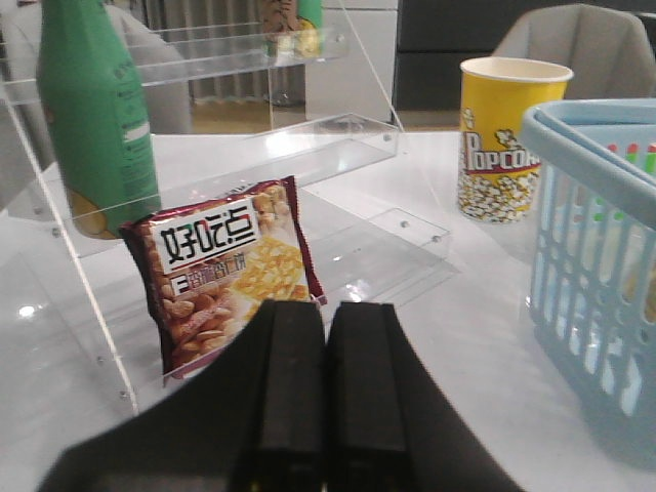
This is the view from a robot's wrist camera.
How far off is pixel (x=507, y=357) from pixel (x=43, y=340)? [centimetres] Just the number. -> 38.5
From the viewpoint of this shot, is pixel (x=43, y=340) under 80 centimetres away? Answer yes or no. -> yes
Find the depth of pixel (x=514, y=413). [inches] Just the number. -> 14.2
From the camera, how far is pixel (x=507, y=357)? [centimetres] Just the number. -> 41.2
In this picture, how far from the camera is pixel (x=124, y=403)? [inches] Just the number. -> 14.2
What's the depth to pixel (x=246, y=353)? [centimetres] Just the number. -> 9.1
